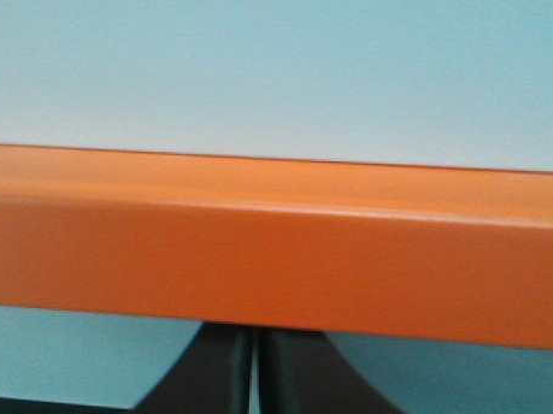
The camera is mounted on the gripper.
Input: Roughly how far is the spot at pixel [112, 141] from the spot at pixel [499, 6] in the actual scene, in millimetres?
Output: 72 millimetres
Input: How much distance lies between the spot at pixel [359, 261] and the spot at pixel [411, 207], point to point, in millimetres?
Output: 12 millimetres
Input: Which would the camera see as farther away: the spot at pixel [377, 232] or the spot at pixel [112, 141]?
Output: the spot at pixel [112, 141]
Input: Does the camera see the spot at pixel [218, 278] from a shorter distance than the spot at pixel [499, 6]? Reply YES or NO.
Output: NO
Input: what depth is the spot at pixel [359, 261] at
Answer in millimetres.
Output: 93 millimetres
Input: Distance of the spot at pixel [411, 207] from the lens, in millimetres?
Output: 96 millimetres
Input: So how far away from us is the spot at pixel [236, 74] in this picture, in millimetres?
Output: 107 millimetres
